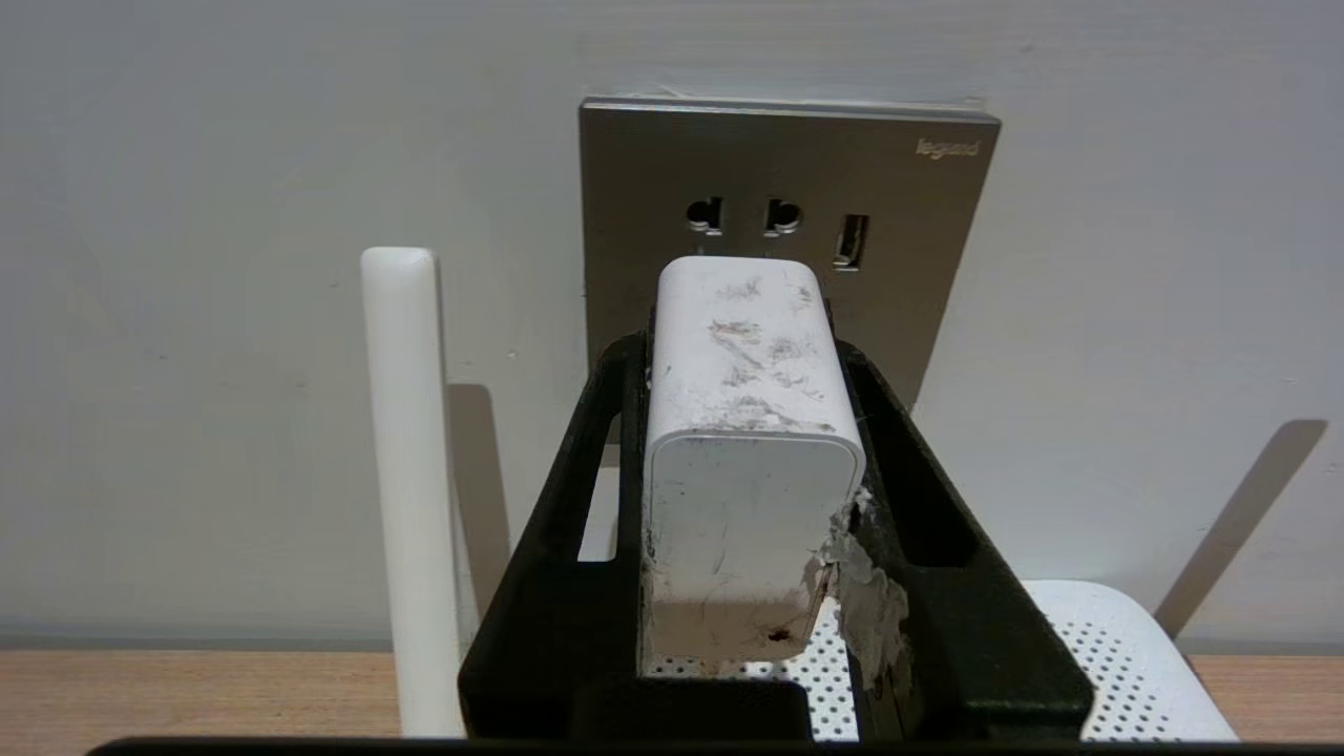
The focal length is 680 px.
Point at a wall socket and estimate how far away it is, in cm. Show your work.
Pixel: (827, 187)
Endpoints: (585, 244), (959, 258)
Size in the image = sqrt((959 - 585)^2 + (258 - 244)^2) = 374 px
Real size ≈ 8.3 cm
Distance from the camera = focal length * real size / size in the image = 680 * 8.3 / 374 = 15.1 cm
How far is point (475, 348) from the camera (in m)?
0.172
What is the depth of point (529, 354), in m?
0.173
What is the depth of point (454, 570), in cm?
14.2
